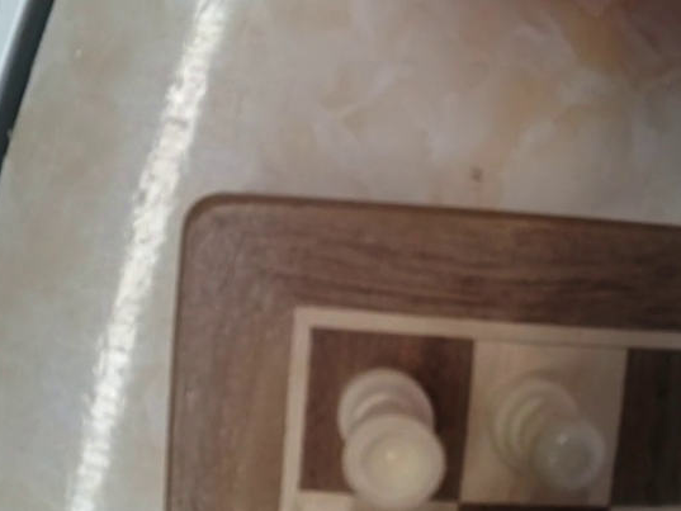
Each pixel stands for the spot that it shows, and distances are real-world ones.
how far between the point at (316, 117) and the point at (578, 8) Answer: 67 millimetres
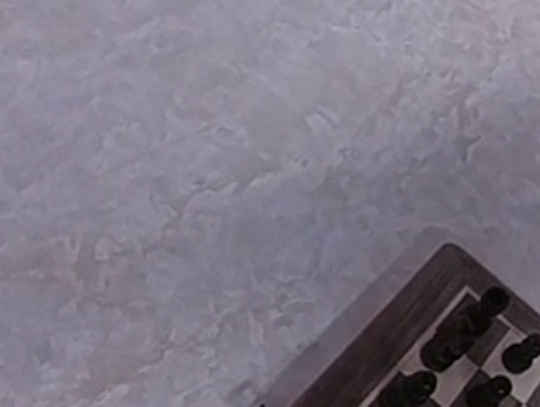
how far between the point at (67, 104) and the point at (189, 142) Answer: 77 millimetres
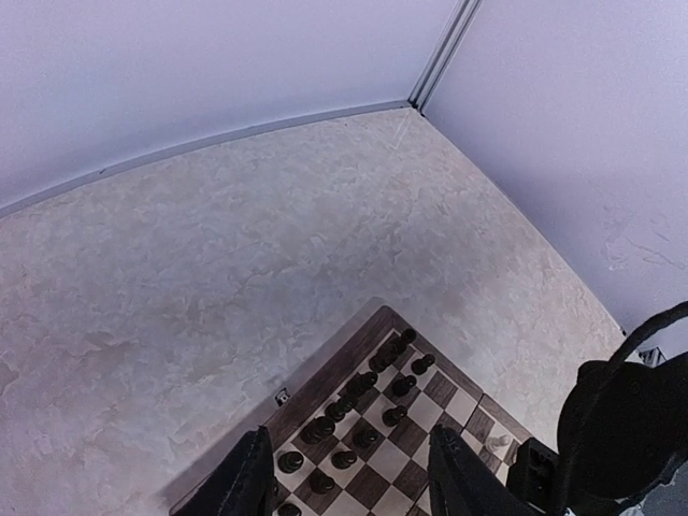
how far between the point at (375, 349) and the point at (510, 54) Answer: 602 millimetres
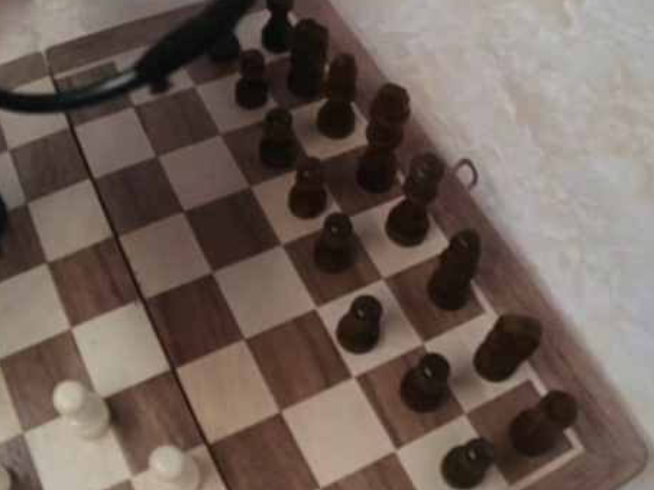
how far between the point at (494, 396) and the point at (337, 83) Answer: 138 millimetres
